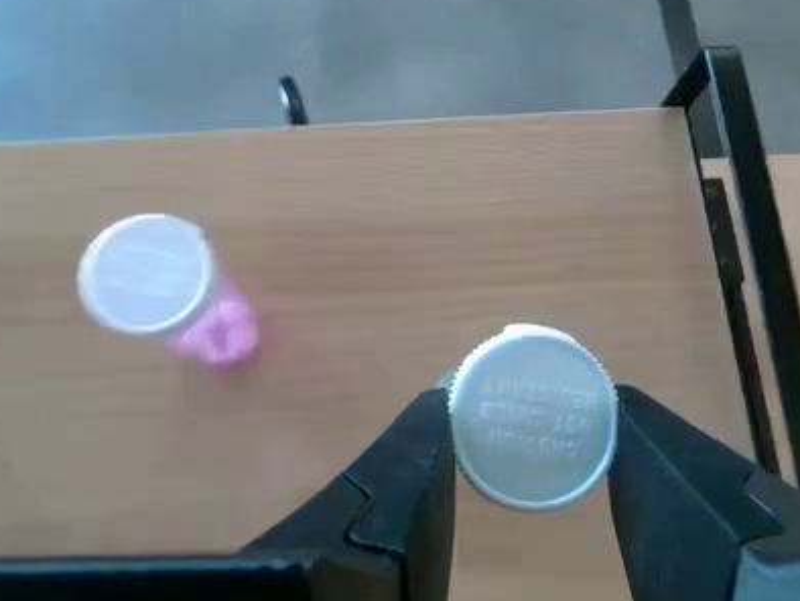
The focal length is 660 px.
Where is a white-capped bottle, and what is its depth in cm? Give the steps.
Position in the image: (532, 417)
Opposite edges: (532, 325), (532, 510)
Size in pixels = 510 - 325 = 185 px
True size ≈ 2.7 cm
Distance = focal length · true size / size in pixels = 660 · 2.7 / 185 = 9.6 cm
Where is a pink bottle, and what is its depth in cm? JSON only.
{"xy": [171, 293], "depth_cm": 13.7}
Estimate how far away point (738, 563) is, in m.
0.061
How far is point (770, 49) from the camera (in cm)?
143.5
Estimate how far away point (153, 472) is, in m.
0.189
